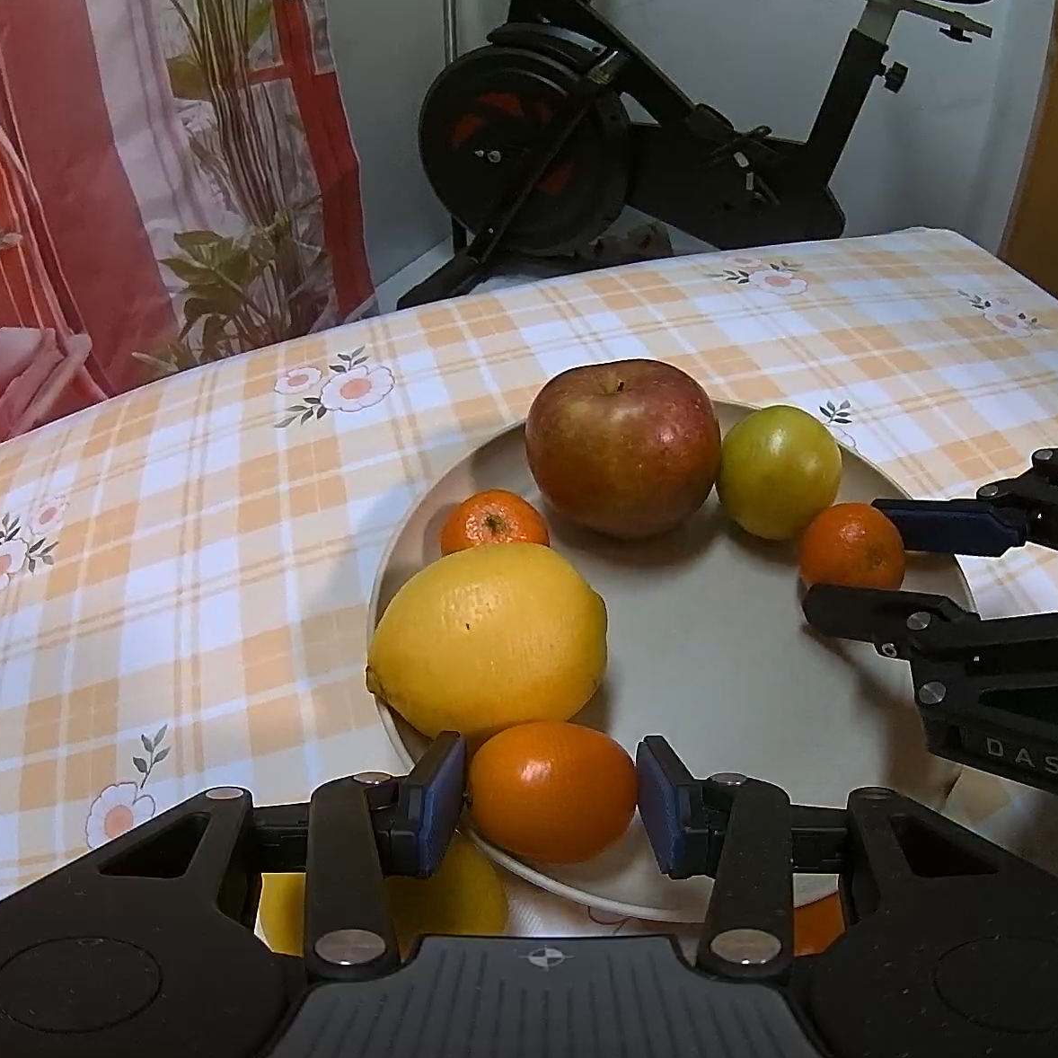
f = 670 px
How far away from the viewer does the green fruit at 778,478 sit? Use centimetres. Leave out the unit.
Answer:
21.4
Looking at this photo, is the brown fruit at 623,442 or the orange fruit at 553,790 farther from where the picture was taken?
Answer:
brown fruit
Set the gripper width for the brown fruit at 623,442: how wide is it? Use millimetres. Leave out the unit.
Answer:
65
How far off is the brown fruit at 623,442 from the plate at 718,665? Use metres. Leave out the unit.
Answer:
0.078
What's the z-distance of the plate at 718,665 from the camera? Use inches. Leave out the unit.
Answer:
8.4
